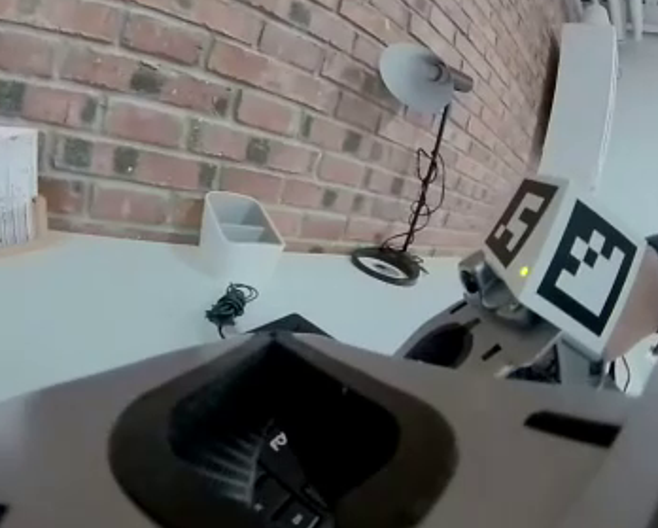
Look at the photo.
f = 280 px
which of the point at (x=280, y=101) and the point at (x=169, y=112) does the camera see from farther away Answer: point at (x=280, y=101)
From the camera's point of view, is the point at (x=282, y=282) more than 10 inches away? Answer: Yes
How much distance separates the camera from the point at (x=93, y=74)? Measure in inches. Answer: 8.6
What's the camera depth reading for the point at (x=500, y=127)? Measure in inches. Answer: 35.4
Of the two, the point at (x=420, y=129) and the point at (x=17, y=118), which is closest to the camera? Answer: point at (x=17, y=118)
Between the point at (x=280, y=101) and the point at (x=17, y=118), what's the distance? Measure in inches. Answer: 14.8
Estimate the distance that separates the point at (x=282, y=282) and the point at (x=500, y=127). Measure in inches. Answer: 38.4
